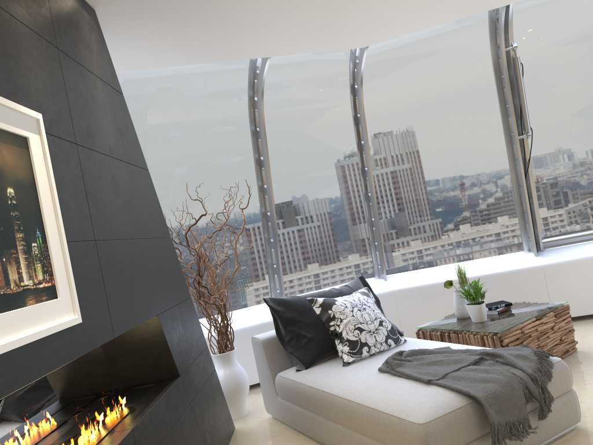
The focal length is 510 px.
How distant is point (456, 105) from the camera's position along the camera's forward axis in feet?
17.9

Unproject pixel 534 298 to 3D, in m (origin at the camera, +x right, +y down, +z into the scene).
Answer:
(2.46, 0.78, 5.31)

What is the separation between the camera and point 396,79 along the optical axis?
547 centimetres

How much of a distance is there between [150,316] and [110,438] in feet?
2.34

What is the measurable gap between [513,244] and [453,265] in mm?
693

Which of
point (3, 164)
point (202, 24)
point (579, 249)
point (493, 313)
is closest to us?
point (3, 164)

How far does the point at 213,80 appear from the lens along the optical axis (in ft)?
16.2

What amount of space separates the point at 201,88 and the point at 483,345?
3.41m

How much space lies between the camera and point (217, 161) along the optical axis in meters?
5.28

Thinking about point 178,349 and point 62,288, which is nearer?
point 62,288

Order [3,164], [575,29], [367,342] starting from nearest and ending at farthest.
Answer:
[3,164]
[367,342]
[575,29]

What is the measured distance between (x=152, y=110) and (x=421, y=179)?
298cm

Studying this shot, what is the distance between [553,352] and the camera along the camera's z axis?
4134 mm

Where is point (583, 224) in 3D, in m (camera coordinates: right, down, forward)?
(3.13, 0.02, 5.60)

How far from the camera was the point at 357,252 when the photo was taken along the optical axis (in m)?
6.06

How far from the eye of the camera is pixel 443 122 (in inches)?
218

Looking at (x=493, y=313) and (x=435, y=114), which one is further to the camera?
(x=435, y=114)

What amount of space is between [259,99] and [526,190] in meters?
2.87

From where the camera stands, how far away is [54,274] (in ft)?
6.01

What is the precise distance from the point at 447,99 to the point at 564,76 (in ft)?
3.77

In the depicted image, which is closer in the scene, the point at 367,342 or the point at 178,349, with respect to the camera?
the point at 178,349

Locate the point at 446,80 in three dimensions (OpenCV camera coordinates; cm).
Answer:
(158, -150, 541)

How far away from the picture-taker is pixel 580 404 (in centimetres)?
331
